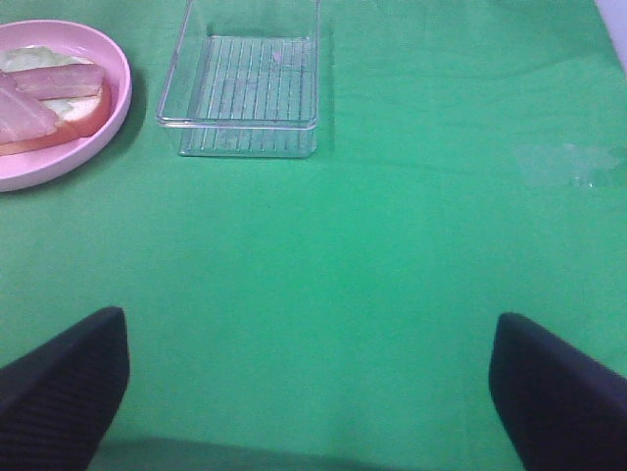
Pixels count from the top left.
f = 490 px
How big is the sideways gap from the hand to the tray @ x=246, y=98, and which way?
1: right by 5.7 cm
2: left by 5.7 cm
2
wrist view, fingers at the tray, up or down?
1: down
2: up
2
How far to go forward till I'm level with the tray?
1: 38.3 cm
2: 55.8 cm
1
